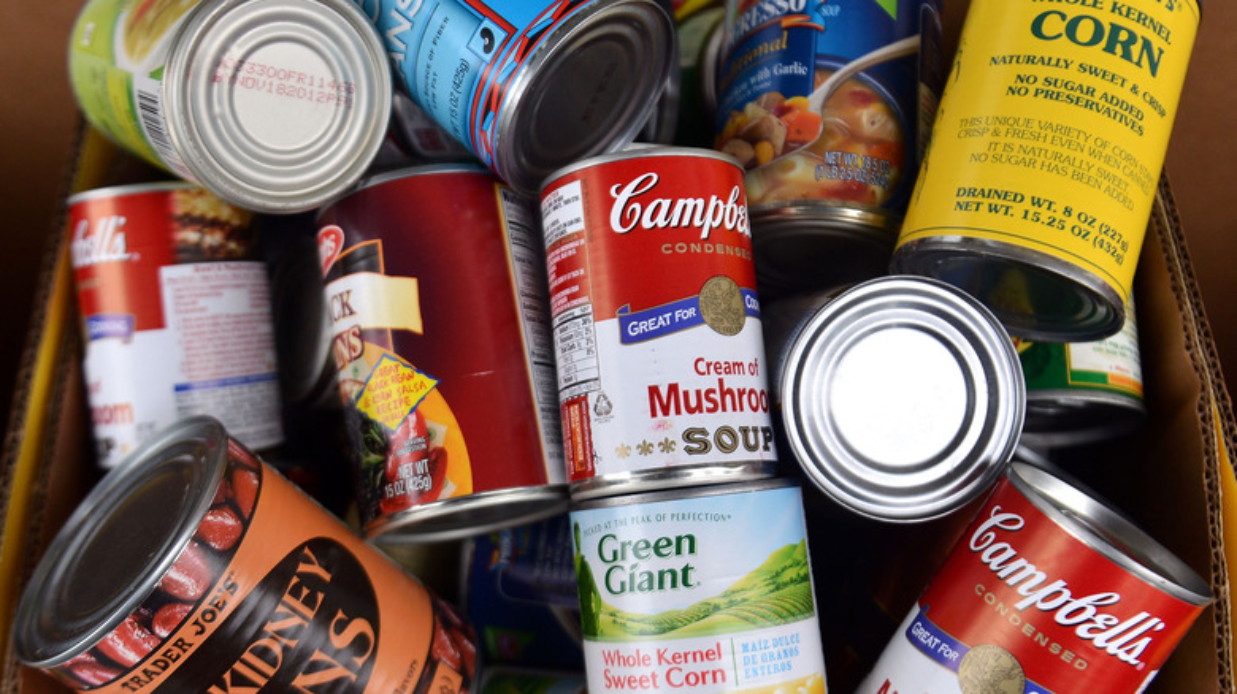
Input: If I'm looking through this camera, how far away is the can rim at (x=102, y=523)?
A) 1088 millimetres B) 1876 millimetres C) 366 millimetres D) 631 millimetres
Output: C)
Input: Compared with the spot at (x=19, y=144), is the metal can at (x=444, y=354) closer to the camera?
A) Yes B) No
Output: A)
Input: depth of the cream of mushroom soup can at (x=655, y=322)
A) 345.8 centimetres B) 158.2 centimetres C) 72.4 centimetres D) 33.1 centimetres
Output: D)
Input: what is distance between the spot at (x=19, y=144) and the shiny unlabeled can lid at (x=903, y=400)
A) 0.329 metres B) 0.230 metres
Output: A)
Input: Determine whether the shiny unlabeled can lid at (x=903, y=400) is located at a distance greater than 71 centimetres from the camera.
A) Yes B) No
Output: B)
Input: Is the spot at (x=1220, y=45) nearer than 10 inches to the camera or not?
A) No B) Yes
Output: A)
